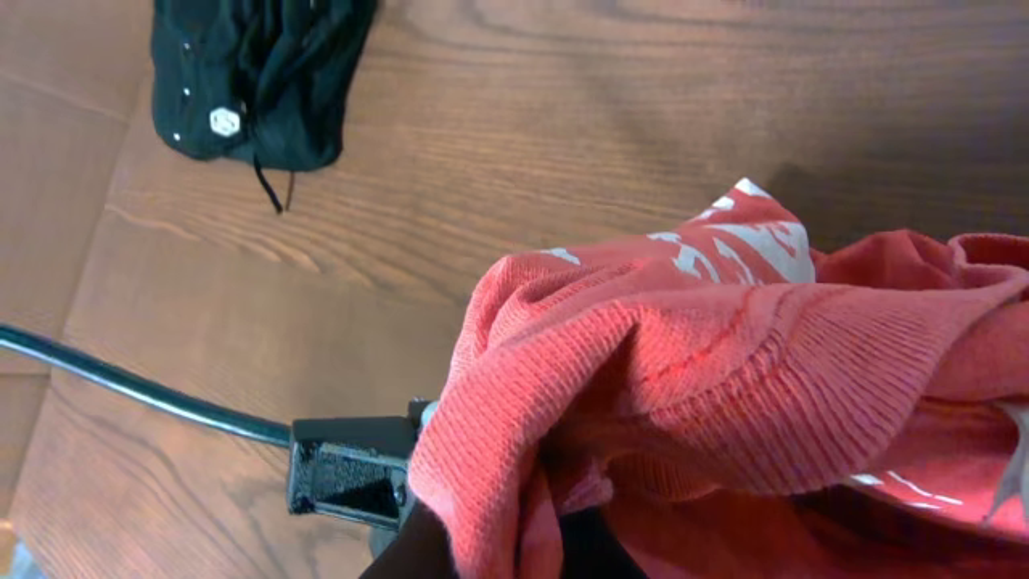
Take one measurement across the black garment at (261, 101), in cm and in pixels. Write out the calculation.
Actual size ≈ 18.4 cm
Opposite edges: (153, 101), (344, 101)
Apparent size = 344 - 153 = 191 px
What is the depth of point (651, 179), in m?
0.33
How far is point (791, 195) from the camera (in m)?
0.28
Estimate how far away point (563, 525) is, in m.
0.06
